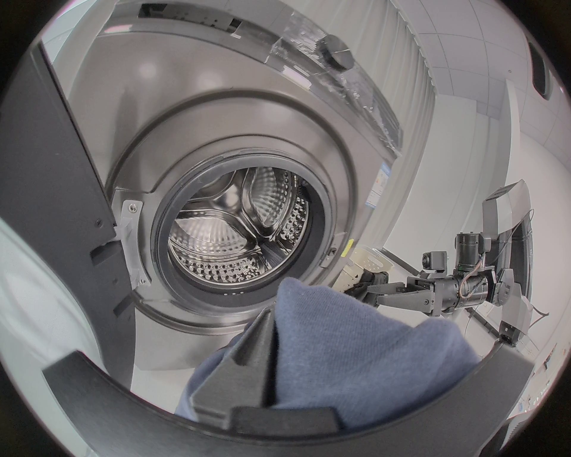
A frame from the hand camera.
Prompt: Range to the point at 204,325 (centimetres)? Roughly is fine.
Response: 27 centimetres

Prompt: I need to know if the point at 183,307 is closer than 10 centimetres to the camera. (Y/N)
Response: N

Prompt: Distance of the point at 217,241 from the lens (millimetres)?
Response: 519 millimetres

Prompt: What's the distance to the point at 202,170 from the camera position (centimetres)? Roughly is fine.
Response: 15 centimetres

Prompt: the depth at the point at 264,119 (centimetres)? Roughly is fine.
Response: 16 centimetres

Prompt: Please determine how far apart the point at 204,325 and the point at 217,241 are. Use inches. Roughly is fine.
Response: 12 inches

